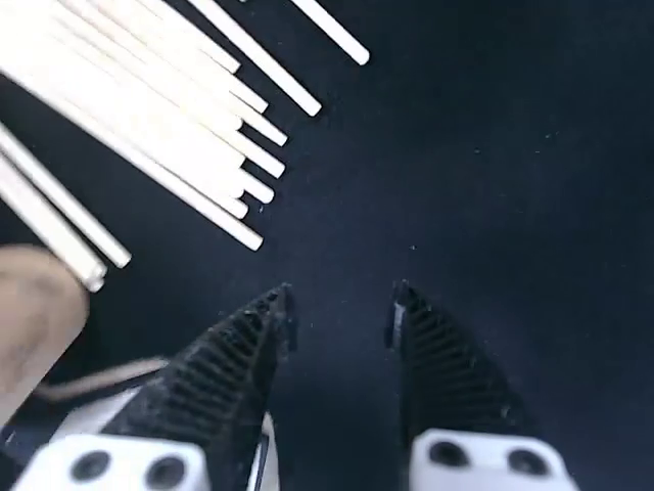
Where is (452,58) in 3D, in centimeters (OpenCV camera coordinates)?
(5.3, -7.2, 18.8)

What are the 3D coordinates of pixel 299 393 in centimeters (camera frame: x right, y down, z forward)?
(-1.1, 7.8, 23.3)

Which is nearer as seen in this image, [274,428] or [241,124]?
[241,124]

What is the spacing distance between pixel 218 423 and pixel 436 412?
0.133 ft

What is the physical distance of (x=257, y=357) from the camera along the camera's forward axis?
105mm

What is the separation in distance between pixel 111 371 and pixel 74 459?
0.160m

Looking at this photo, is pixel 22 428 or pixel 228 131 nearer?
pixel 228 131

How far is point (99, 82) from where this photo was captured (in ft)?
0.585

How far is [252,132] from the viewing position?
19.0cm

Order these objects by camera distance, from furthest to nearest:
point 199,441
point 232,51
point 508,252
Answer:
point 508,252, point 232,51, point 199,441

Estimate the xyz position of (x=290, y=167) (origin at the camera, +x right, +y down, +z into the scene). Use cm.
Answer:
(-1.3, -3.0, 19.6)

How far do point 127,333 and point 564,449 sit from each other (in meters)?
0.240

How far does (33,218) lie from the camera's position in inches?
7.66

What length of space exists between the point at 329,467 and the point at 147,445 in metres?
0.198

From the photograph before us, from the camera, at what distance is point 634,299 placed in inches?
9.12

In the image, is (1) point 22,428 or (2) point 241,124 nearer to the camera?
(2) point 241,124

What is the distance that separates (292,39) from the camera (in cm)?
18.0

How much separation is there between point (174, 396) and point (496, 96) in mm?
170

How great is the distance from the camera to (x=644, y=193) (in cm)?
21.4

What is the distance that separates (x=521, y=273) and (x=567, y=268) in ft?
0.074

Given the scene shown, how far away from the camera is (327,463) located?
0.249 metres

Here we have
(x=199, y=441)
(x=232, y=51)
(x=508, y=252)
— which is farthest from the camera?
(x=508, y=252)

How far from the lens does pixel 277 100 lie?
0.187 meters
